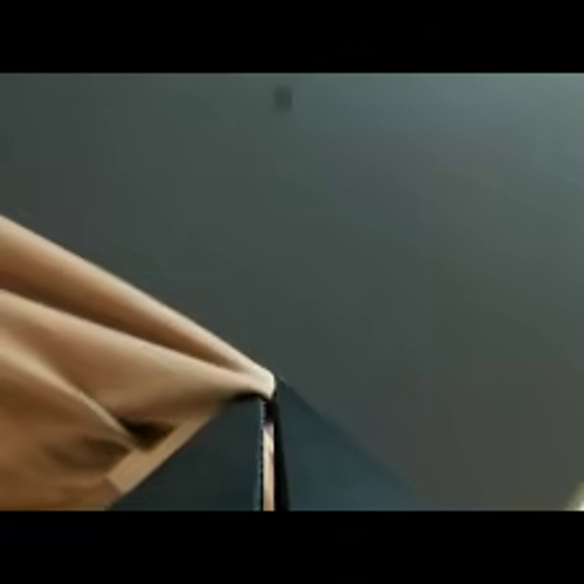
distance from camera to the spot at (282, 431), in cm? 13.8 centimeters
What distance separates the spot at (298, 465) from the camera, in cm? 11.9 centimeters
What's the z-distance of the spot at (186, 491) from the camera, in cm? 10.4 centimeters
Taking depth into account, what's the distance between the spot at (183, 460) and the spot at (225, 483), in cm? 1.2 centimeters
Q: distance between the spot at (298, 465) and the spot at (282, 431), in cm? 1.9 centimeters
